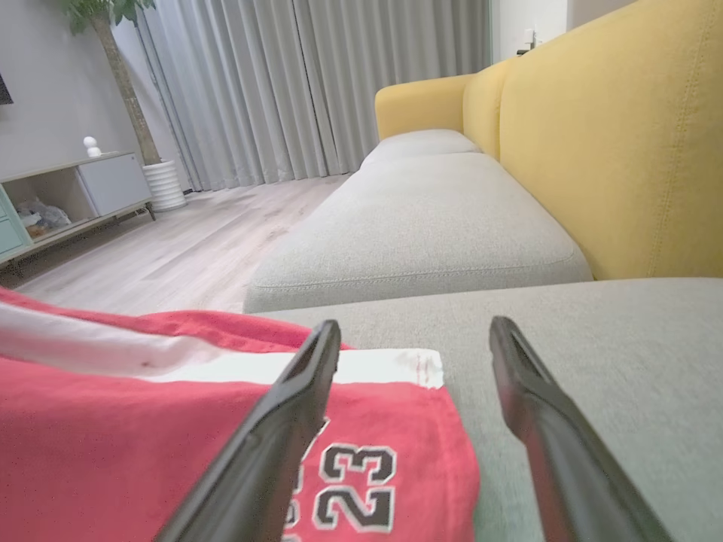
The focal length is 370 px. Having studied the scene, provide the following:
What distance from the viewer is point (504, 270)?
1.706ft

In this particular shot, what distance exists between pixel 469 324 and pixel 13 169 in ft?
9.967

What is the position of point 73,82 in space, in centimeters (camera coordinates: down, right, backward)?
(-130.2, -198.3, -285.0)

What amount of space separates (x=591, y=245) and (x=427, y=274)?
305mm

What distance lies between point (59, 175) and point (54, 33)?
3.629ft

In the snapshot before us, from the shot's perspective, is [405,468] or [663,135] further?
[663,135]

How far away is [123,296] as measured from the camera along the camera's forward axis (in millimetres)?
1652

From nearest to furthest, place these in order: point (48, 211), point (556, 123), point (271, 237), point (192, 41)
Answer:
point (556, 123)
point (271, 237)
point (48, 211)
point (192, 41)

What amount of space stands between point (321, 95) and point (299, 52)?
364 millimetres

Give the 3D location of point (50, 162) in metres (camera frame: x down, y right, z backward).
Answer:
(-0.684, -1.976, -2.618)

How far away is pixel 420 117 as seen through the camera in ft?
8.639

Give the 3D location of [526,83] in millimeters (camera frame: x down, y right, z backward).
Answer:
(-530, 462, -1029)

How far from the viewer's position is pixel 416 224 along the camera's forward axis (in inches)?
25.77

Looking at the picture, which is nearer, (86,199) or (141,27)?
(86,199)

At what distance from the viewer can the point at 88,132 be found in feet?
9.570

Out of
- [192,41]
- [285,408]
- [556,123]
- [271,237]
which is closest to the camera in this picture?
[285,408]

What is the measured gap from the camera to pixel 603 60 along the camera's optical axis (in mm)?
554

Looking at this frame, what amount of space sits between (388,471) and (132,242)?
8.863 feet

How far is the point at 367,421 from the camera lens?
7.07 inches

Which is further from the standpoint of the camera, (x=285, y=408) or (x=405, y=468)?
(x=405, y=468)

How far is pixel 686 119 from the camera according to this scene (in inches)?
15.43

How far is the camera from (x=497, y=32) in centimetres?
278.6

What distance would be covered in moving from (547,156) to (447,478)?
0.862 m
